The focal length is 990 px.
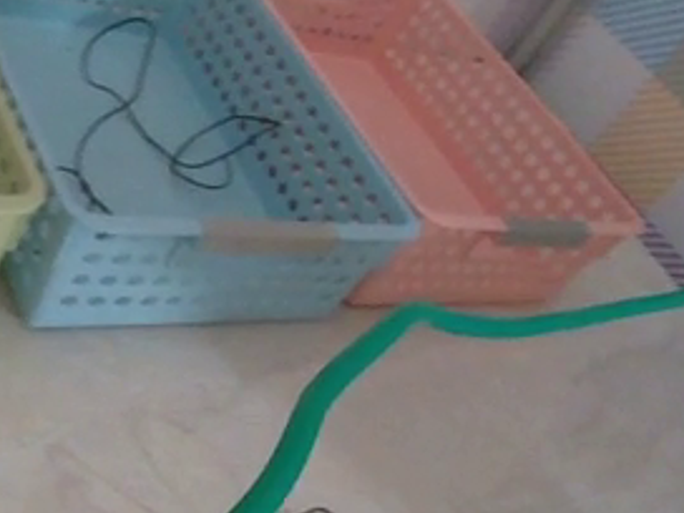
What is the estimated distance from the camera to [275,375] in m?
0.53

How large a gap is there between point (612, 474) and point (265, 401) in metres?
0.23

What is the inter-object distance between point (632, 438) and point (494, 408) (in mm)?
110

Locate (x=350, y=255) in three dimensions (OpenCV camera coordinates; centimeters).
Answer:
(0.3, 0.0, 52.8)

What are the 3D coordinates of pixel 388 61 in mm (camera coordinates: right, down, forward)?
(34, -158, 845)

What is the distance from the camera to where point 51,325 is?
0.46m

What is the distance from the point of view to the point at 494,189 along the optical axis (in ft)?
2.52

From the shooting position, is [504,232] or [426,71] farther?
[426,71]

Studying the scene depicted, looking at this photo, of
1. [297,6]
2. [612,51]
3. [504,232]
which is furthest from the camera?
[612,51]

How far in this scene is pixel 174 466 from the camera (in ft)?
1.46

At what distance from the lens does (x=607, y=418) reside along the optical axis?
66.0 cm

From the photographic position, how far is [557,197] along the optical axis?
731 mm

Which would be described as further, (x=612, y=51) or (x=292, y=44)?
(x=612, y=51)

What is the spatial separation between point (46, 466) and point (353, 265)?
0.667 ft

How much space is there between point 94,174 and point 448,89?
0.34 meters

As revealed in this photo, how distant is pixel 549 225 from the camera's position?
61.4cm

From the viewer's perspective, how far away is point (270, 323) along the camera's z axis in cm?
55.4
